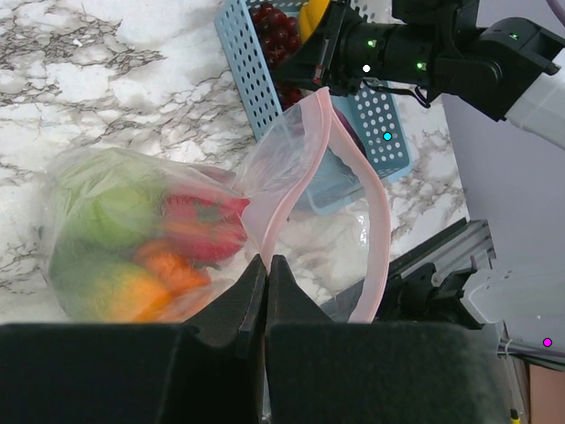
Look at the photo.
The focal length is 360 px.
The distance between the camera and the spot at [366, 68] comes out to 15 inches.
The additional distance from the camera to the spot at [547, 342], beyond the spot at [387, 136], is 7 inches.
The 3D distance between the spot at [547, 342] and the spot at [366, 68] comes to 29 inches.
